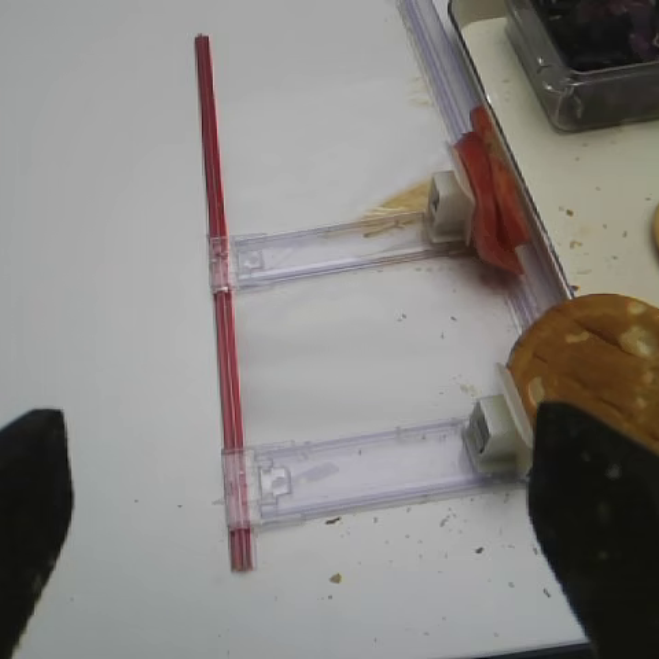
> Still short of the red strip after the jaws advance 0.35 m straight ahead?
No.
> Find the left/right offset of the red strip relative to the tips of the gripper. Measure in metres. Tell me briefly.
That's 0.033 m left.
